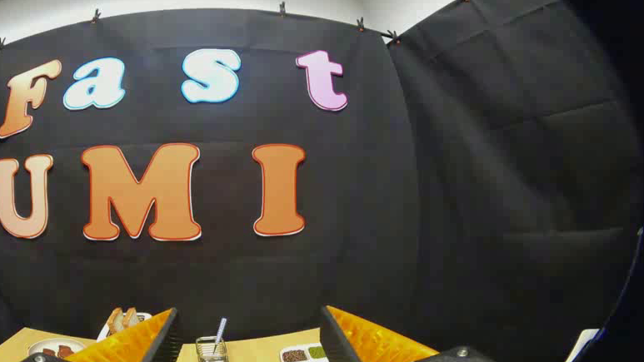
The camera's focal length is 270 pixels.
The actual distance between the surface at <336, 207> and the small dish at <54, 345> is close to 101.0 cm.
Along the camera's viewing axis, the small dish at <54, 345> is 33.0 cm out.
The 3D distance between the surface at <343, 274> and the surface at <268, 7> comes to 123.5 cm.
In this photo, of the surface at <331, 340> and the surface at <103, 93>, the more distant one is the surface at <103, 93>.
